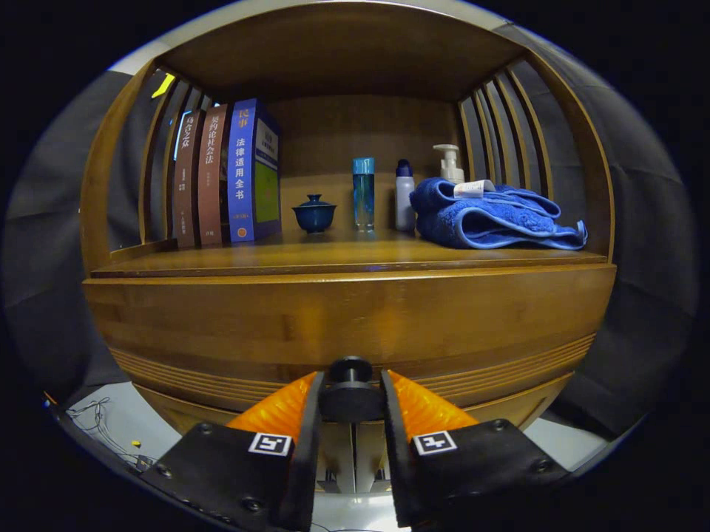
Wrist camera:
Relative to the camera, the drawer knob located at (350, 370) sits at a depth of 133 mm.
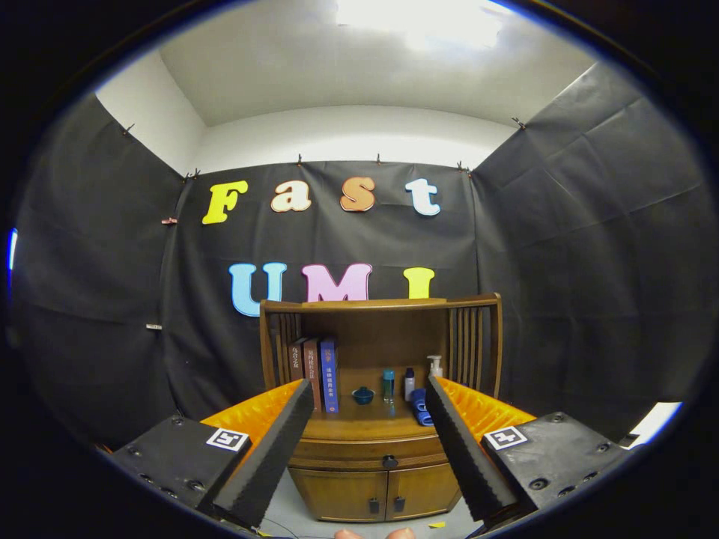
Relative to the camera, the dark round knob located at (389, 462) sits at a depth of 400 mm.
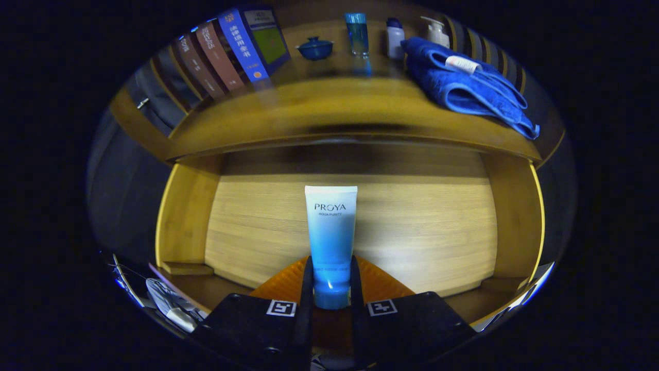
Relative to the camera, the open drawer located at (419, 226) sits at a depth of 195 mm.
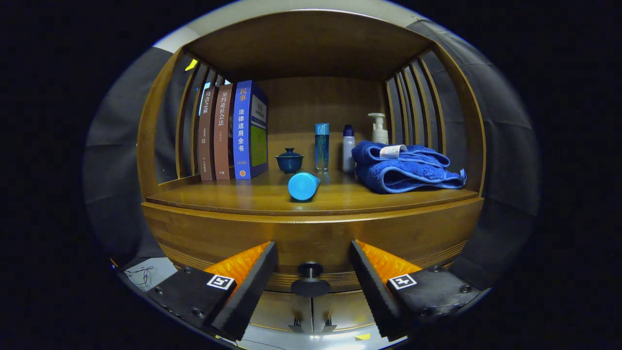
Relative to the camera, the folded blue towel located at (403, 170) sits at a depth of 186 mm.
